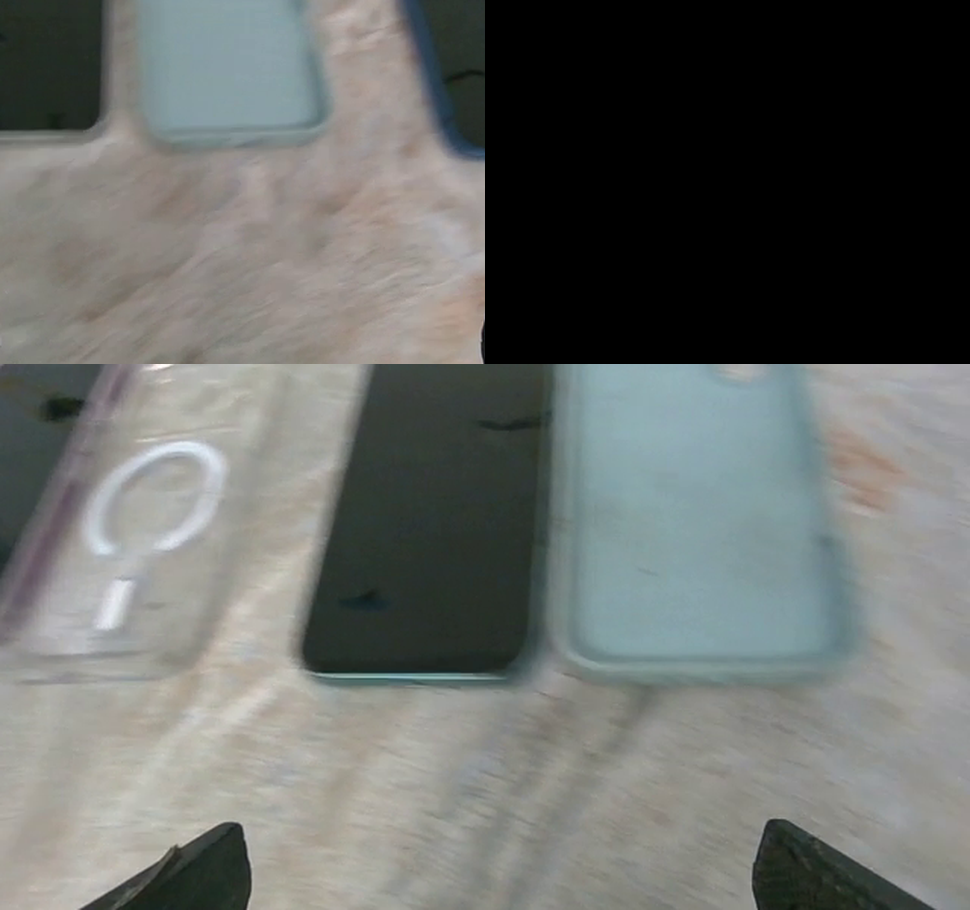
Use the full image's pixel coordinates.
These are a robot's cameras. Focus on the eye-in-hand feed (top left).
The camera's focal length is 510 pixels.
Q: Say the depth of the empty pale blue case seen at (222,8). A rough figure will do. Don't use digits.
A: Twenty-one centimetres.
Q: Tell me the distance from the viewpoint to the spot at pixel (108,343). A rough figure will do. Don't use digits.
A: Sixteen centimetres.
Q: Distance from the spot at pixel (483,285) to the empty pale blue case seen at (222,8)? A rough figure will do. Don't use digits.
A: Fifteen centimetres.
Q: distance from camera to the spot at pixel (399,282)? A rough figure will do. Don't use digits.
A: Eighteen centimetres.
